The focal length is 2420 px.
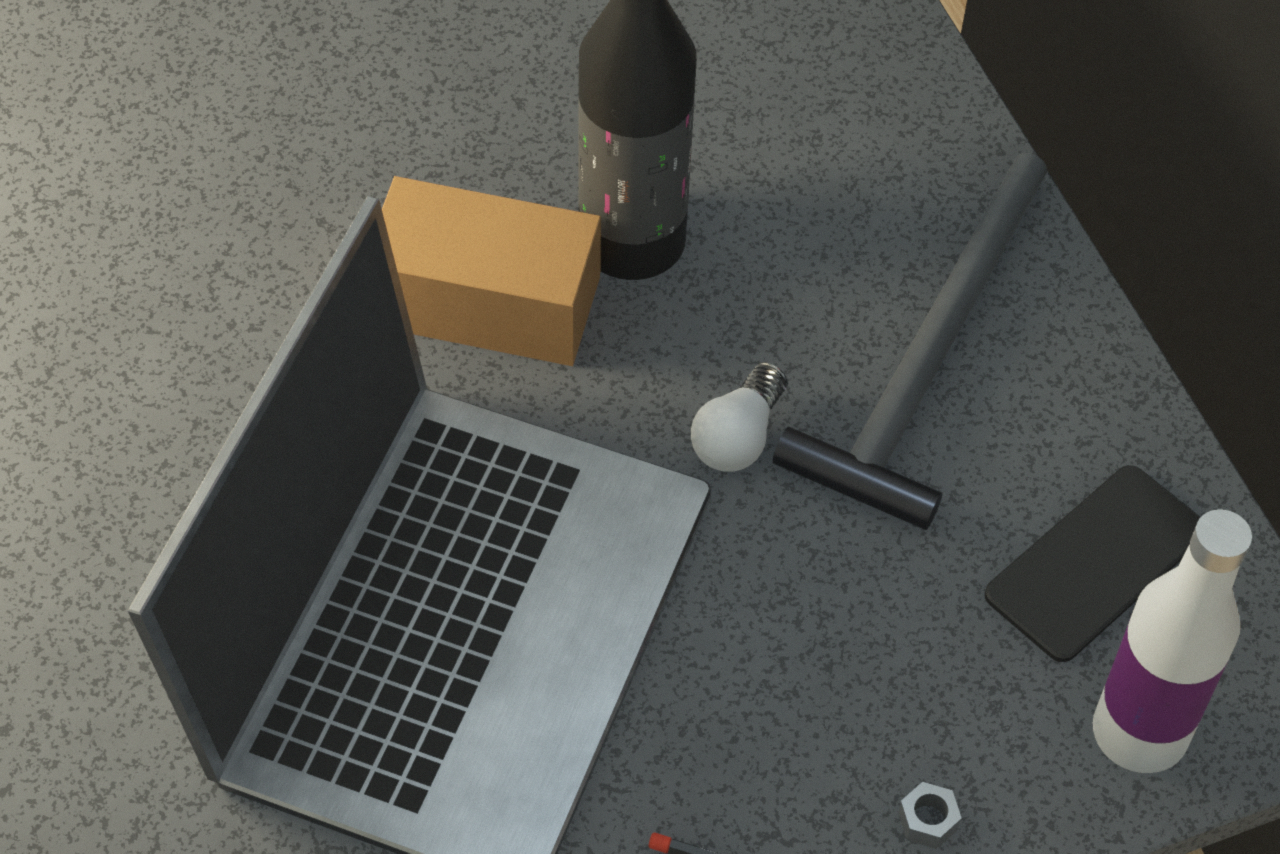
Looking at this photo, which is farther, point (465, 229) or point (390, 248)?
point (465, 229)

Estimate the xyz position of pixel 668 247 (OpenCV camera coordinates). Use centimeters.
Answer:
(2.0, -12.4, 167.0)

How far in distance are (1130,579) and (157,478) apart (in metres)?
0.63

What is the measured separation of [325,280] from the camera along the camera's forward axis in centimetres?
142.8

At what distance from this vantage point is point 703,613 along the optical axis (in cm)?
153.6

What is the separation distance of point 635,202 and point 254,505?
0.36 metres

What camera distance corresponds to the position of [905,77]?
5.897ft

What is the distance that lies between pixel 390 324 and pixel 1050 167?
94.2cm

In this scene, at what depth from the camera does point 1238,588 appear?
5.102 ft

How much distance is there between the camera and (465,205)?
1631 mm

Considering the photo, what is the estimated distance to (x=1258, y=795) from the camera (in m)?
1.47

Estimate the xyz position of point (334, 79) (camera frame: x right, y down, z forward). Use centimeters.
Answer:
(-22.5, -25.6, 178.4)

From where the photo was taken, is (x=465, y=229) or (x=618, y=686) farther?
(x=465, y=229)

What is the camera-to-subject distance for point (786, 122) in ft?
5.81

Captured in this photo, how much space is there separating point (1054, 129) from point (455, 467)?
2.909 feet

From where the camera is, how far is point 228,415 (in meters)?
1.61

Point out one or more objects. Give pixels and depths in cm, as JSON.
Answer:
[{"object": "bulb", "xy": [738, 421], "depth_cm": 156.1}, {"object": "bottle", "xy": [1174, 651], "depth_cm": 136.3}]
